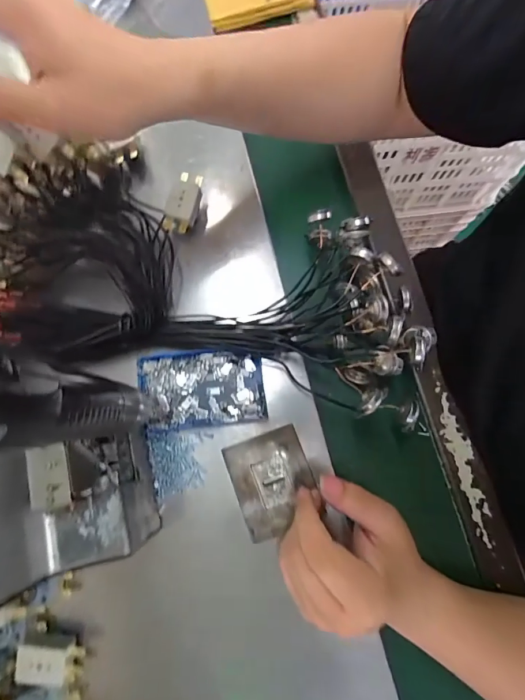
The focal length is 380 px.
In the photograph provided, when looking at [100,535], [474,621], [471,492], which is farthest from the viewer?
[471,492]

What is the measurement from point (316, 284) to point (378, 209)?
5.54 inches

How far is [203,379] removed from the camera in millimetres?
349

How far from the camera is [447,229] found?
1036mm

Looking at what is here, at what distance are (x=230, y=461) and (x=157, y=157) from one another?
1.078 ft

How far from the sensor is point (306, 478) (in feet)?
1.01

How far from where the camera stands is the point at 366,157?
1.392ft

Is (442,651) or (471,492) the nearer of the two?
(442,651)

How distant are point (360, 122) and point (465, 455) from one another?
0.32m

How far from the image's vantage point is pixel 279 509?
308 mm

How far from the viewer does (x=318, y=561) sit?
0.750 feet

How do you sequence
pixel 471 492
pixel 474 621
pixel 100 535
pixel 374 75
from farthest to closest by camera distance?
pixel 471 492 → pixel 374 75 → pixel 474 621 → pixel 100 535

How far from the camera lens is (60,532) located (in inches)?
10.08

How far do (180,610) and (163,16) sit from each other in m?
0.76

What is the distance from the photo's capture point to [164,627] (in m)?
0.48

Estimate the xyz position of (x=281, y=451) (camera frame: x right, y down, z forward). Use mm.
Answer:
(16, 84, 311)

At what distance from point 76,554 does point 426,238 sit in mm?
1122

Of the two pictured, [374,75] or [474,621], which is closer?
[474,621]

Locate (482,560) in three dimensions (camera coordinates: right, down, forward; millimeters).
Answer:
(199, 190, 339)

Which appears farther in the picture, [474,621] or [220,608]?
[220,608]

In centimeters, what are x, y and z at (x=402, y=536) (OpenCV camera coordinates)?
(9.6, 12.9, 25.8)

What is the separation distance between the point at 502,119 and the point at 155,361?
1.113ft

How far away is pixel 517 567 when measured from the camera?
0.33 m
